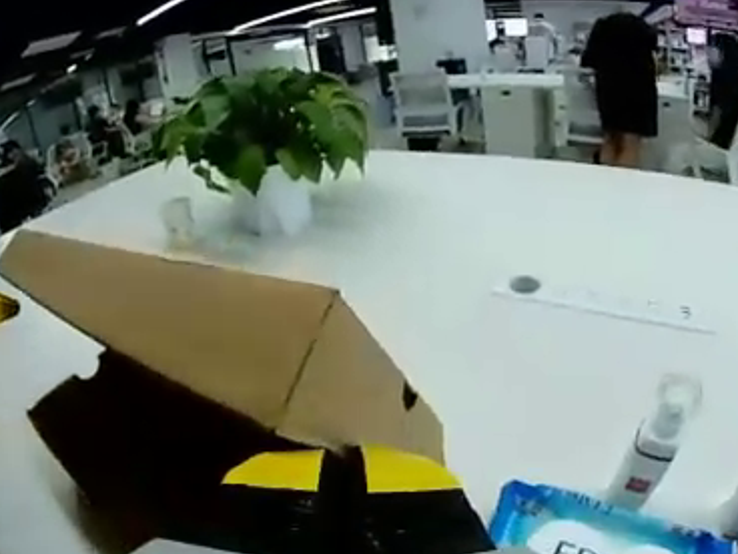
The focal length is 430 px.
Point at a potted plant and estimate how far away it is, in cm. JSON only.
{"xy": [259, 131], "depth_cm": 64.7}
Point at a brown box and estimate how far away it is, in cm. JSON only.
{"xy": [227, 366], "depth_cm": 9.9}
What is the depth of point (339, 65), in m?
5.652
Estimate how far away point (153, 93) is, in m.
5.856
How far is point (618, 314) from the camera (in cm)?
40.1
